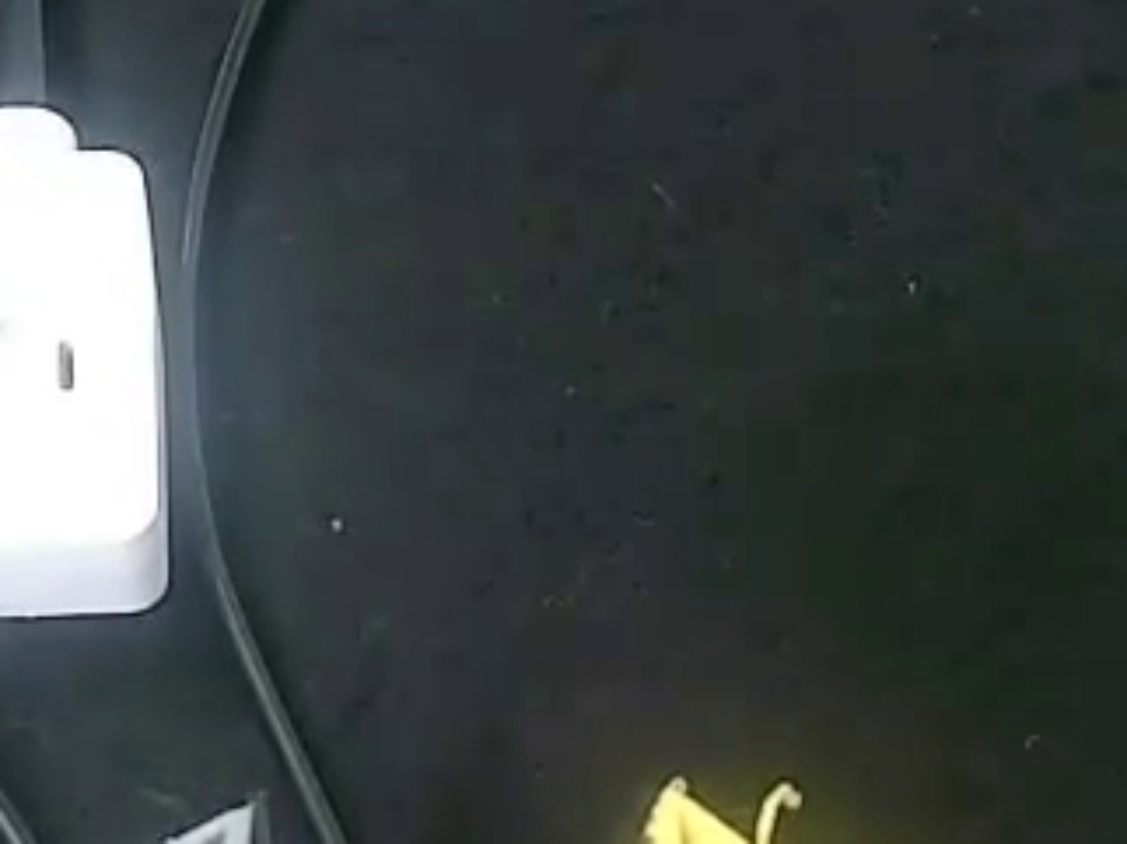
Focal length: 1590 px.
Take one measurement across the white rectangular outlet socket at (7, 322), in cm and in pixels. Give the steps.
Physical size ≈ 5.8 cm
Edge pixels: (7, 106), (7, 618)
Size in the image = 618 - 106 = 512 px
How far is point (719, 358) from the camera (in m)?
0.200
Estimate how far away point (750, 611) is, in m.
0.186
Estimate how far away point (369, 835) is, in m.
0.173
